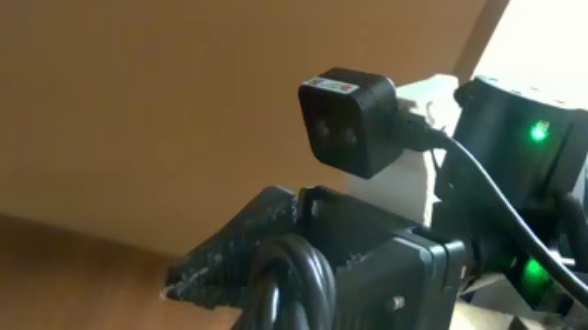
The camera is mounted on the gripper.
1. Estimate the distance from the camera to the point at column 7, row 187. In inches, please.
35.9 inches
2. Who's closer to the camera, the point at column 4, row 227 or the point at column 492, row 227?
The point at column 492, row 227
3. Would you say the point at column 493, row 147 or the point at column 292, row 104 is farther from the camera?
The point at column 292, row 104
4. Report the depth value at the point at column 195, row 189. In inches, please.
36.0 inches
5. Find the depth of the point at column 175, row 64. In inches, please.
32.9 inches
6. How far off is the point at column 492, row 227 from the point at column 7, row 187 in inches?
33.6 inches
7. Checking: how far is the point at column 493, row 147 from the point at column 175, row 64 in inches?
25.0 inches
